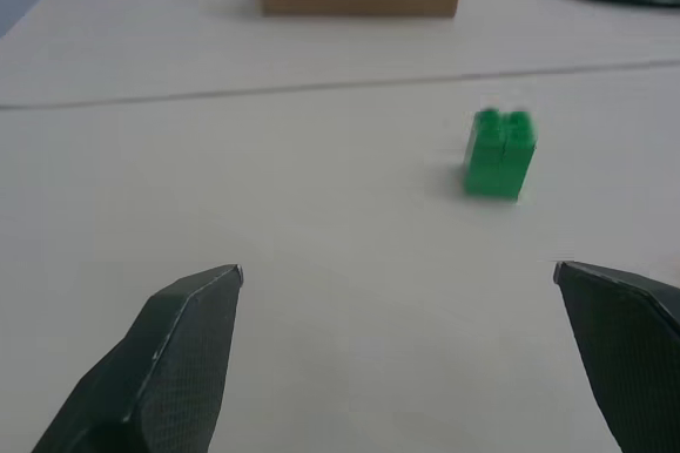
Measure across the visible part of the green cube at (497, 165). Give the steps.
Real span ≈ 4.5 cm
Edge pixels: (493, 199), (504, 111)
Span in the image = sqrt((504 - 493)^2 + (199 - 111)^2) = 89 px
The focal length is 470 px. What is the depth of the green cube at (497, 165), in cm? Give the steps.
Distance = focal length * real span / span in the image = 470 * 4.5 / 89 = 23.8 cm
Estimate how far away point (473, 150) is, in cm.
22.1
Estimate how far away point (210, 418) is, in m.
0.077
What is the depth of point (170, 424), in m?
0.063
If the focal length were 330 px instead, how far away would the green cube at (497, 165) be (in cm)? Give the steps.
Distance = focal length * real span / span in the image = 330 * 4.5 / 89 = 16.7 cm
